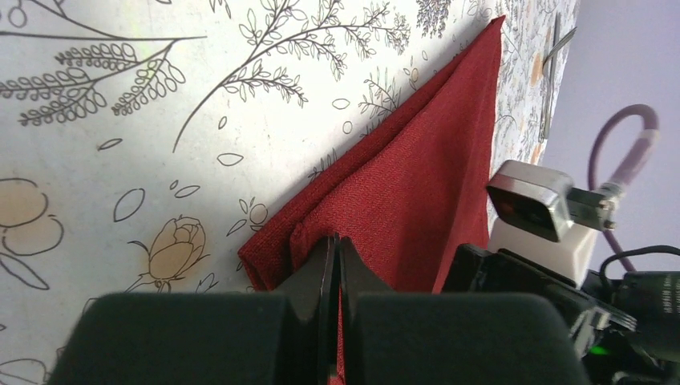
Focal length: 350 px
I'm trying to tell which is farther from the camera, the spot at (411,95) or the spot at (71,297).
spot at (411,95)
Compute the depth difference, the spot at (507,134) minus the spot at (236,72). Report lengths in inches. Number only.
11.0
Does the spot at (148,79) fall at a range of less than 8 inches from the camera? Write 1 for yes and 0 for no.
1
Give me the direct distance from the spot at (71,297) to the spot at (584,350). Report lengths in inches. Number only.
9.4
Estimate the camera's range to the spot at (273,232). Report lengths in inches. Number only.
4.8
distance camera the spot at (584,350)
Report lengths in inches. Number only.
7.6
